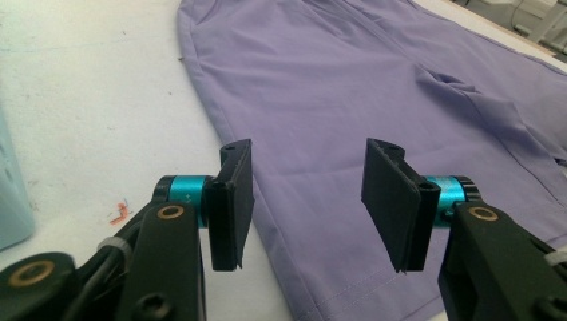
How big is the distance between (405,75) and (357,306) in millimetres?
233

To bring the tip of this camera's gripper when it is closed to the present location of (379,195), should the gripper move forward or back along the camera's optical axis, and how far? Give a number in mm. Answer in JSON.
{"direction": "back", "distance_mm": 17}

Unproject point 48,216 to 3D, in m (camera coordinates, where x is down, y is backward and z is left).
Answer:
(0.025, -0.127, 0.104)

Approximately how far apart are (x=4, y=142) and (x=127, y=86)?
7.7 cm

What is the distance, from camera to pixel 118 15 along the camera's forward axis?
251 mm

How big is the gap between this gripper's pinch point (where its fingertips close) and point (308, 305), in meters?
0.056

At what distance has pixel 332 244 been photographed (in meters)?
0.147

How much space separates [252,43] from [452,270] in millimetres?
246

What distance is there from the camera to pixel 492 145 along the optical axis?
23.6 centimetres

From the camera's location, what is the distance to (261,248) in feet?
0.455

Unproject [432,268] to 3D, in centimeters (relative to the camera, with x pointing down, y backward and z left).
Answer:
(5.4, -14.5, -7.5)

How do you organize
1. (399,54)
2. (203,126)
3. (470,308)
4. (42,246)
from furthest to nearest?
(399,54)
(203,126)
(42,246)
(470,308)

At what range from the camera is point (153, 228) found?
0.210 feet

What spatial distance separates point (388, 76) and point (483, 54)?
7.58 inches

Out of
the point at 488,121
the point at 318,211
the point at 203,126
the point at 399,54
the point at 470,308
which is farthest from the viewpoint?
the point at 399,54

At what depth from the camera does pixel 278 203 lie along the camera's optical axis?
15.7 cm

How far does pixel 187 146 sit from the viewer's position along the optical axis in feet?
0.556

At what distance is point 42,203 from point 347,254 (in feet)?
0.473

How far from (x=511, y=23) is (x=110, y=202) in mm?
3573

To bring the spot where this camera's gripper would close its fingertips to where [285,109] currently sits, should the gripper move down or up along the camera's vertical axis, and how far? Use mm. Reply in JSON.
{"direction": "up", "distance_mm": 45}

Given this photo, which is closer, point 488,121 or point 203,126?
point 203,126

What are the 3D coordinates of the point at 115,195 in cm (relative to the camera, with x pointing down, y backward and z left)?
(1.7, -14.0, 8.1)

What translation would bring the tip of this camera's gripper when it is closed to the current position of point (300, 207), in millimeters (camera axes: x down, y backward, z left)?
(18, -44, 1)

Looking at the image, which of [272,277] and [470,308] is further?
[272,277]

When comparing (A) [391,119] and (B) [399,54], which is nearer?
(A) [391,119]

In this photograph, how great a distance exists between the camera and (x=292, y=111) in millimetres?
211

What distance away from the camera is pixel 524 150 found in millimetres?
232
